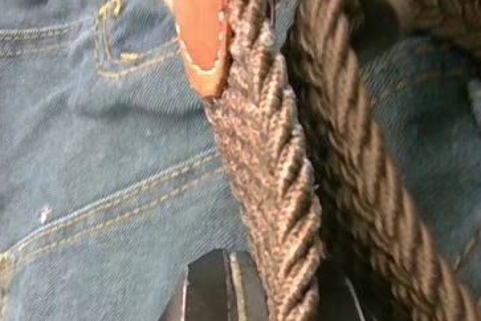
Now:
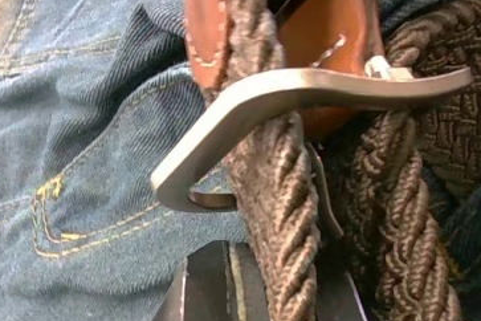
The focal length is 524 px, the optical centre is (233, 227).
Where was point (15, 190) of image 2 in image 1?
[78, 10]
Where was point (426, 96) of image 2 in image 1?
moved
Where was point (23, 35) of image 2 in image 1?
out of view
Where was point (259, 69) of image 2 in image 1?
on the gripper
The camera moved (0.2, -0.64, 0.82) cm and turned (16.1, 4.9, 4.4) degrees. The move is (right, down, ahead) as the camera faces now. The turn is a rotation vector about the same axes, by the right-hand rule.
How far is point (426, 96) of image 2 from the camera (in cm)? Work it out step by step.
Same point in image 1: it moved, so can't triangulate
Estimated depth ≈ 7.3 cm
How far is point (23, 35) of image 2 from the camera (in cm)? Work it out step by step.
Same point in image 1: out of view, so can't triangulate
Estimated depth ≈ 27.4 cm
